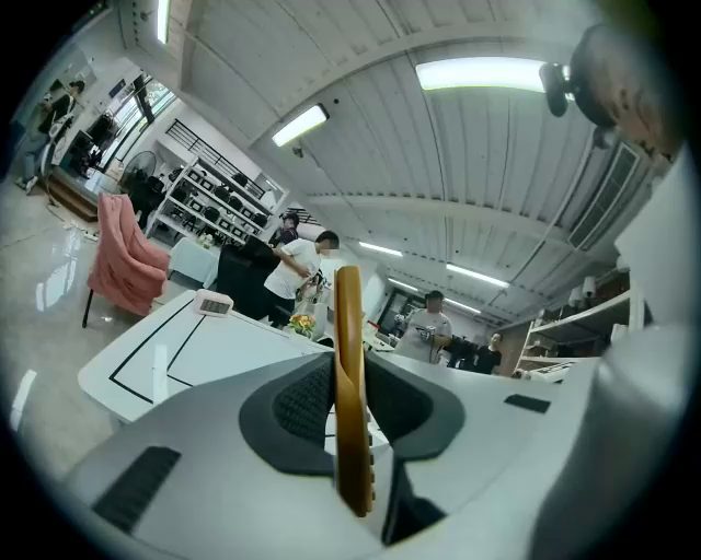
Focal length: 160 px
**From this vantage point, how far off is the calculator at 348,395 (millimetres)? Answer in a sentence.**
The camera is separated from the calculator at 348,395 by 83 millimetres.

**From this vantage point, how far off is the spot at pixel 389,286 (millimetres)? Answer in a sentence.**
The camera is separated from the spot at pixel 389,286 by 5666 millimetres.

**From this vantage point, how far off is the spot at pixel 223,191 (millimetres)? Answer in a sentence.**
The camera is separated from the spot at pixel 223,191 by 2462 millimetres.

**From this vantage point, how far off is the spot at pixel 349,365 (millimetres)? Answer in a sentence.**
The camera is separated from the spot at pixel 349,365 by 89 millimetres.

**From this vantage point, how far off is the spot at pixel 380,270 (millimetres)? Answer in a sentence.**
The camera is separated from the spot at pixel 380,270 by 5621 millimetres.

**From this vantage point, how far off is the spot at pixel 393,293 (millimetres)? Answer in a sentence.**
The camera is separated from the spot at pixel 393,293 by 5622 millimetres.

